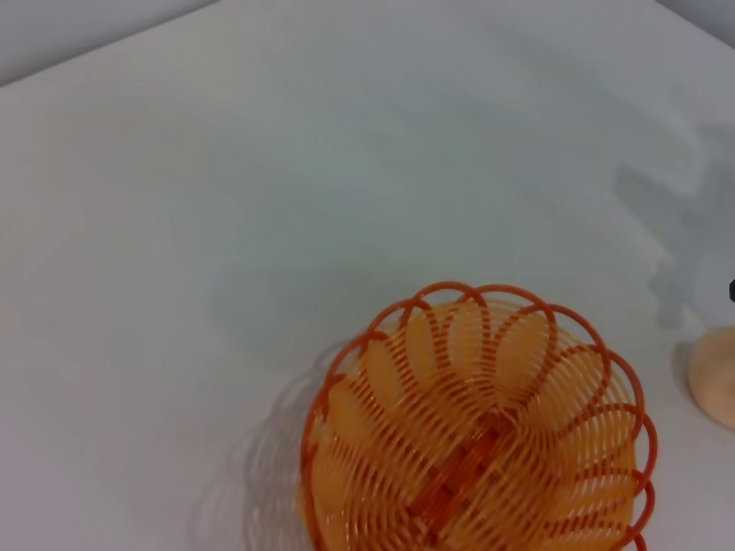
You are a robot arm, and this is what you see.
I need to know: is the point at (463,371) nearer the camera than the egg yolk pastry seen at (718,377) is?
yep
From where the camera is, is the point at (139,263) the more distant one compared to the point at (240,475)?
yep
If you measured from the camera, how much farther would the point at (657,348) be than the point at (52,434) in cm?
Approximately 14.0 cm.
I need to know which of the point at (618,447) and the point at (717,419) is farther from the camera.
The more distant is the point at (717,419).
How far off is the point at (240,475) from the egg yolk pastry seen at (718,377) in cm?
I'd say 27.1 cm.
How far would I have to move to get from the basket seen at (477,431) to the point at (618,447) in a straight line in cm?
Close to 6.0 cm.
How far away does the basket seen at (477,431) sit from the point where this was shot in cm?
31.1 cm, roughly.
